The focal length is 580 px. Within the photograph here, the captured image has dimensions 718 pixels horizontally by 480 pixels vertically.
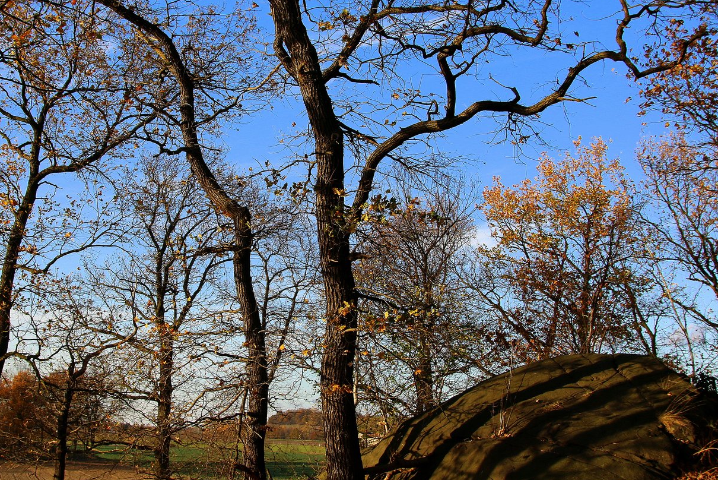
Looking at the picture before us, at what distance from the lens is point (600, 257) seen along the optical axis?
75.5 ft

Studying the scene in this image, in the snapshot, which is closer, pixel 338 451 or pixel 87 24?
pixel 338 451

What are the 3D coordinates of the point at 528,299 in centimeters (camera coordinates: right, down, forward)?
(703, 244, 2381)

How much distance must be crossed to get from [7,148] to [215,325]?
6.95m

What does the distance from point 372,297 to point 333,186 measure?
1.73 m

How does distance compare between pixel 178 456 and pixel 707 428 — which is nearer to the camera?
pixel 707 428

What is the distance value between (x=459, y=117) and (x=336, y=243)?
2.67 m

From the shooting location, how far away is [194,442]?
9.10 meters

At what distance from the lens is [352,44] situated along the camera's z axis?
8.93 meters

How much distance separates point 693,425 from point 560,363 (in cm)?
276

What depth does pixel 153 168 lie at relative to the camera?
19677 mm

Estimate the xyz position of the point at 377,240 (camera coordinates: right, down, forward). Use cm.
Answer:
(32, 0, 1017)

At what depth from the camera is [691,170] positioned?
31.4ft

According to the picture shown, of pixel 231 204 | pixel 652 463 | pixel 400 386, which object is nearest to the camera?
pixel 652 463

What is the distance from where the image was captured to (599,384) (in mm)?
9552

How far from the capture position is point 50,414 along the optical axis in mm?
14822

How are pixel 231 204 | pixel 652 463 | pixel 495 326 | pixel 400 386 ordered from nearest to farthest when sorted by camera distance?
pixel 652 463, pixel 231 204, pixel 400 386, pixel 495 326

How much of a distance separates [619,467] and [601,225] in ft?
56.5

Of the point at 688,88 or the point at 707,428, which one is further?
the point at 688,88

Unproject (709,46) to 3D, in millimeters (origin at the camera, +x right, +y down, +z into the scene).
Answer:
(5961, -3290, 9683)

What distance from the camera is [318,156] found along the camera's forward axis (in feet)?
27.5

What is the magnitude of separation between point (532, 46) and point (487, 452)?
621cm

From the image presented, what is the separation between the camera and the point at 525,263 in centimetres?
2415
